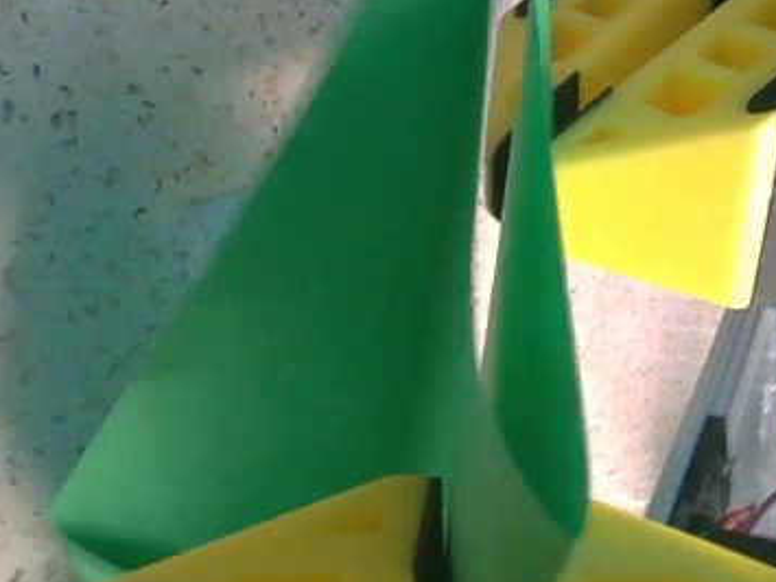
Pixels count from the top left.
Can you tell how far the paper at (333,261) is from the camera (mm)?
Somewhere near 125 millimeters.

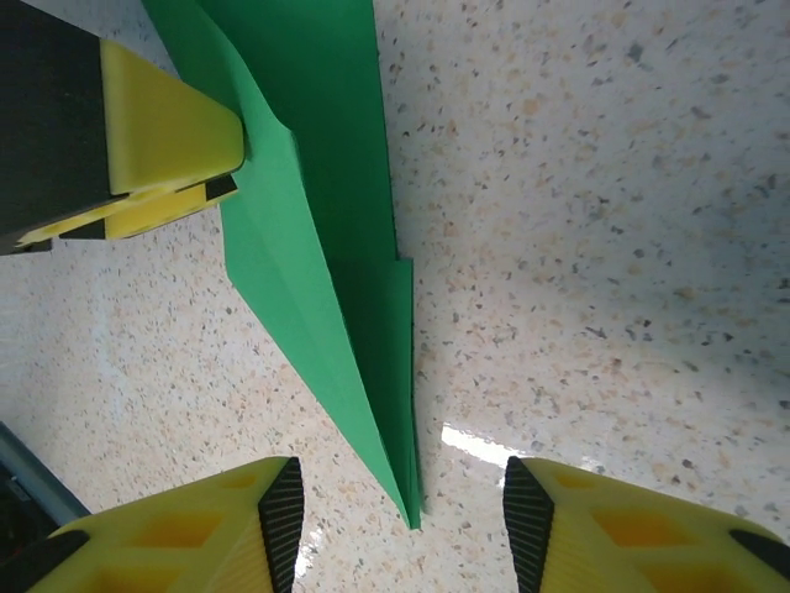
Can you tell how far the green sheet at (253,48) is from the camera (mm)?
Somewhere near 179 millimeters.

